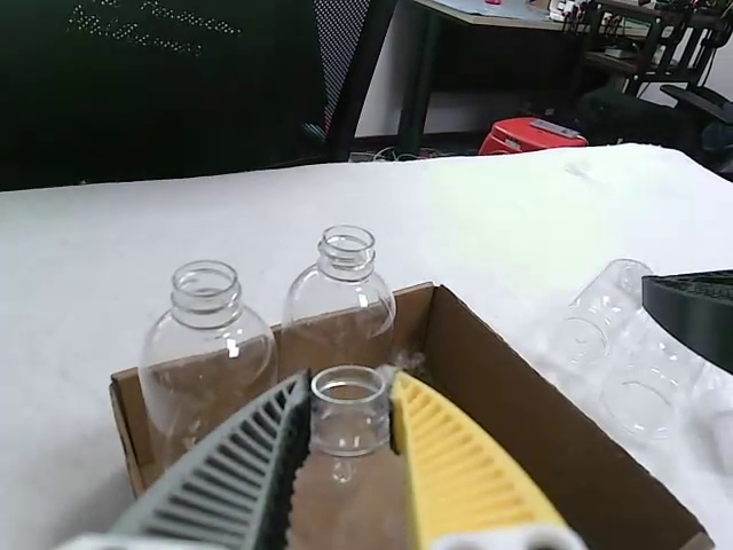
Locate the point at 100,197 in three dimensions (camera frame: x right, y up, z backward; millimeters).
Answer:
(-229, 67, -443)

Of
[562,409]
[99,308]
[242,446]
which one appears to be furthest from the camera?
[99,308]

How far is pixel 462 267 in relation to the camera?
0.407m

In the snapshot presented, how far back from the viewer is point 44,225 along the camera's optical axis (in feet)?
1.350

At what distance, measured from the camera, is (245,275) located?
1.235 ft

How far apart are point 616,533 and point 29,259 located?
0.405 metres

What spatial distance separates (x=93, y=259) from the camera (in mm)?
381

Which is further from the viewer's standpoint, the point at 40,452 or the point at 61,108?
the point at 61,108

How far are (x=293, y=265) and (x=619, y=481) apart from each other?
257mm

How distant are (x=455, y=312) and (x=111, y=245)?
269mm

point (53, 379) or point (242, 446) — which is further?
point (53, 379)

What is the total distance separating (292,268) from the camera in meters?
0.388

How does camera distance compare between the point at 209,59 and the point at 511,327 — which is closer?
the point at 511,327

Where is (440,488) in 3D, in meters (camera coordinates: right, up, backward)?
(0.013, -0.038, -0.092)

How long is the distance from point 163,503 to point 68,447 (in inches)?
8.61

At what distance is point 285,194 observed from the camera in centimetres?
47.7

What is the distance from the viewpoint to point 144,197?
1.469ft

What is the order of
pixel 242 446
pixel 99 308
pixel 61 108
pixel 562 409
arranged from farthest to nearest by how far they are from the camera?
pixel 61 108, pixel 99 308, pixel 562 409, pixel 242 446

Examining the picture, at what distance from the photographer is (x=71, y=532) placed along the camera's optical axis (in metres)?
0.225

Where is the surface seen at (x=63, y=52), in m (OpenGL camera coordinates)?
(-0.279, 0.204, -0.472)

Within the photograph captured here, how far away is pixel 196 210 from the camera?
0.440 meters

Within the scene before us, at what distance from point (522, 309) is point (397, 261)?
0.100 metres
